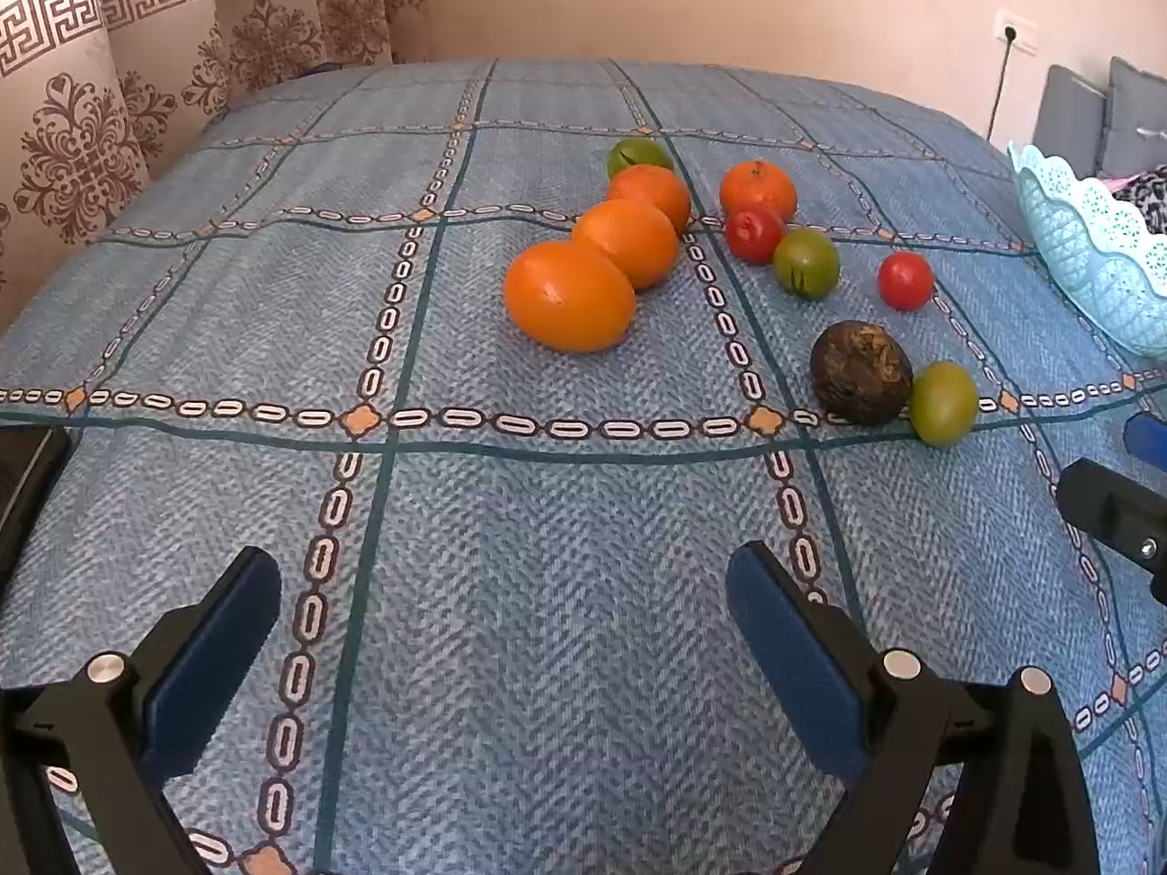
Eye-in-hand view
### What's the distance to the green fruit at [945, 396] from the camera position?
0.138 m.

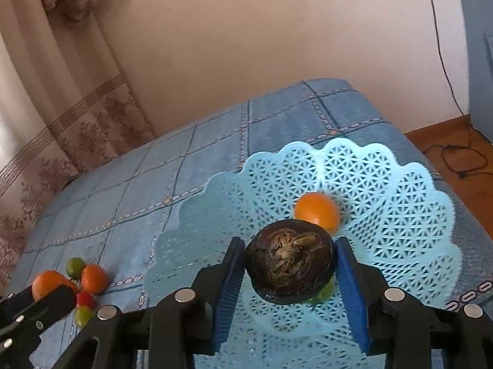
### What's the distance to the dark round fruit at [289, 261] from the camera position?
0.104 m.

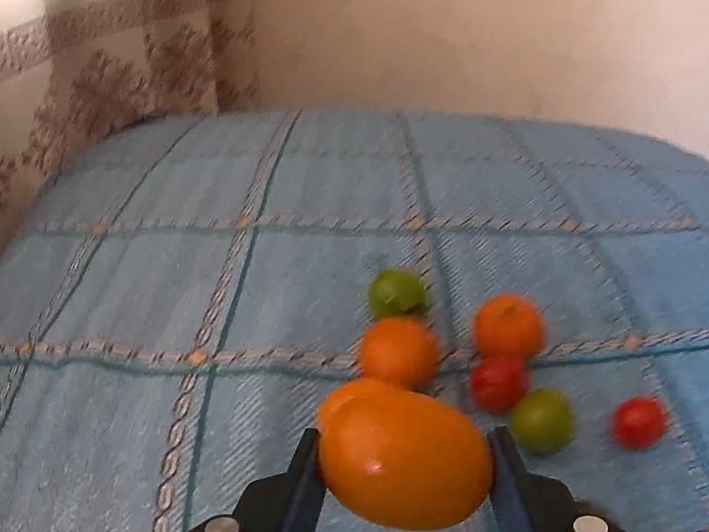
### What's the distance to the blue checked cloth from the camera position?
0.224 m.

